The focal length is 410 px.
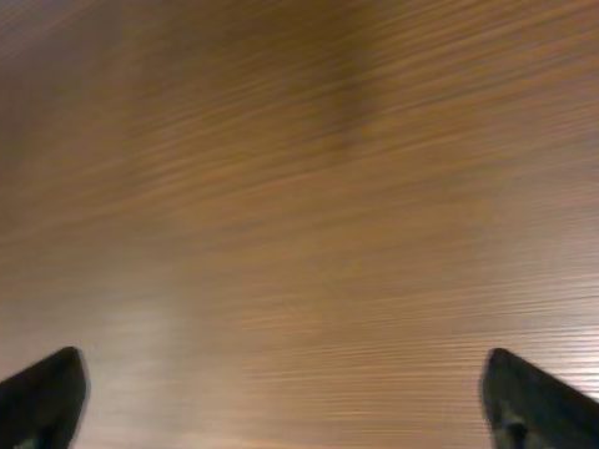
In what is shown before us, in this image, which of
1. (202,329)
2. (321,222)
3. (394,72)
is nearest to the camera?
(394,72)

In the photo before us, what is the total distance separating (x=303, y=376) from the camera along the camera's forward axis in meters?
0.20

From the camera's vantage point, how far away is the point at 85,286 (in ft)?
0.77

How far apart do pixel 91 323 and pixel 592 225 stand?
0.844ft

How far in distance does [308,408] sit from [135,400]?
11.6 centimetres

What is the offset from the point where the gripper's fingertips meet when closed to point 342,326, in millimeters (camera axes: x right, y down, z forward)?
(25, 13, 96)

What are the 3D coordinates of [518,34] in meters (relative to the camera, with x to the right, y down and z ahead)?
(0.074, -0.065, 0.140)

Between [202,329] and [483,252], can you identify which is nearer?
[483,252]

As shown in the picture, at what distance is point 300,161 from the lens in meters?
0.17

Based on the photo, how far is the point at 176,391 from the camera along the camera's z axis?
0.23 m

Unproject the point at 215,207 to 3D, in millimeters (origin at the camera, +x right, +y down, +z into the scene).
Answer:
(-41, -8, 193)

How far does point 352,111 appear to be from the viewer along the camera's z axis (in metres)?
0.16

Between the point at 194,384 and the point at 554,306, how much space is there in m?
0.18

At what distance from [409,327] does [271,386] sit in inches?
3.20

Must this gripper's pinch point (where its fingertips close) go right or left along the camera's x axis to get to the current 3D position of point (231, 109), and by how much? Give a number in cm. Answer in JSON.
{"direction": "left", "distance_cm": 2.5}

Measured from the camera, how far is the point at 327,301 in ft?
0.62

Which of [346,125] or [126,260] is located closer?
[346,125]

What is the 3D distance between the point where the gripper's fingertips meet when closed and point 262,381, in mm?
129

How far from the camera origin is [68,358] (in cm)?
8.6

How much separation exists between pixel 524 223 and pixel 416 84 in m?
0.07

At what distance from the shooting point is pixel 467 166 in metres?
0.16

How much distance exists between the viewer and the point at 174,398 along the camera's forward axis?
0.779 ft

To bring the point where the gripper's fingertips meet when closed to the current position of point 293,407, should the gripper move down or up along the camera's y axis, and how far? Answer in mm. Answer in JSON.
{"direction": "down", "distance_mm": 61}

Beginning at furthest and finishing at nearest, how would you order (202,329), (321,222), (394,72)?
1. (202,329)
2. (321,222)
3. (394,72)

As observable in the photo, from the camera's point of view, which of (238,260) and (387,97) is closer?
(387,97)

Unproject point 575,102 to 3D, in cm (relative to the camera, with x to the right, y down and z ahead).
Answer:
(9.3, -4.1, 14.1)

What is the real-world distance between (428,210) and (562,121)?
0.176ft
